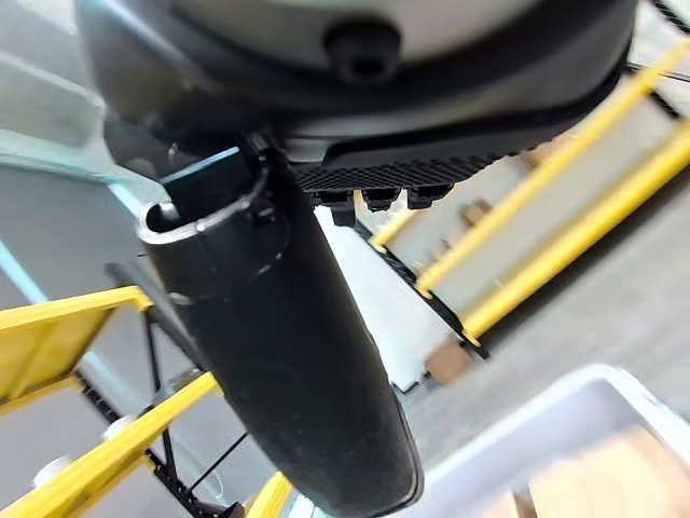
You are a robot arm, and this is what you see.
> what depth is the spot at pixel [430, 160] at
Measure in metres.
Around 0.063 metres.
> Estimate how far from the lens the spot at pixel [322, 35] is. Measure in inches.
Around 1.7 inches.
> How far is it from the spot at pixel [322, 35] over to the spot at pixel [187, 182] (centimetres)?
Around 3.1 centimetres.
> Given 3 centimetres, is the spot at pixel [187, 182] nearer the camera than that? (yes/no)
No.
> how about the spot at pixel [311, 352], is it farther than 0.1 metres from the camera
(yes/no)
No.
